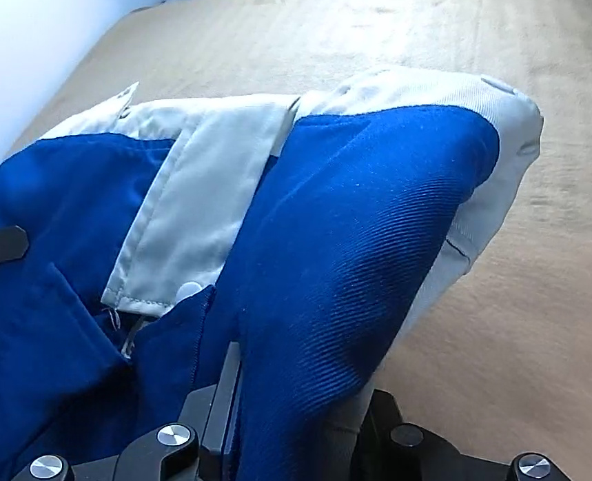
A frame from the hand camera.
Is distance camera to point <576, 420> smaller than 32 centimetres? Reply YES or NO. Answer: YES
For this image, determine the depth of point <151, 442>. Tell me briefly. Answer: Roughly 7.3 centimetres.
How far back is point <566, 37> relative to point <555, 200>, as seen by the camera? Answer in a sentence. Answer: Point <566, 37> sits 8.6 centimetres further back.
Is point <555, 55> located more distant from the camera compared to point <395, 293>? Reply YES or NO. Answer: YES
What depth would a depth sensor at the camera report for point <422, 199>? Answer in a sentence. Answer: The camera is 8.3 centimetres from point <422, 199>.
Give an estimate of the distance between point <395, 293> and point <422, 199>. Tell me briefly. Answer: Best guess: 2.0 centimetres.
